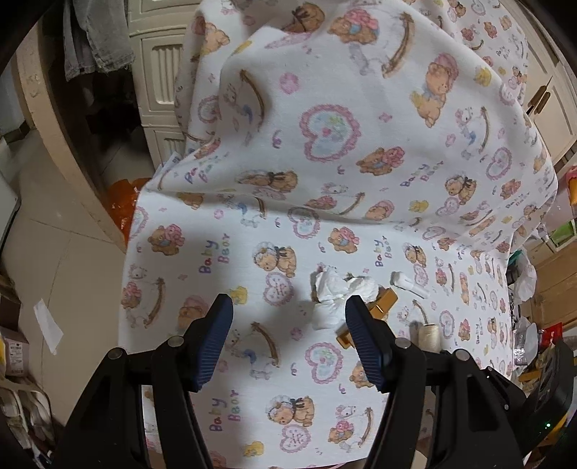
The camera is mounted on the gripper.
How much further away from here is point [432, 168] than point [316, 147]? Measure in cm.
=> Point [432, 168] sits 2.5 cm further back.
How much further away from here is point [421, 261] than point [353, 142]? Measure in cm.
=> Point [421, 261] sits 12.5 cm further back.
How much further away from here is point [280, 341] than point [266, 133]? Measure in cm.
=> Point [280, 341] sits 6.3 cm further back.
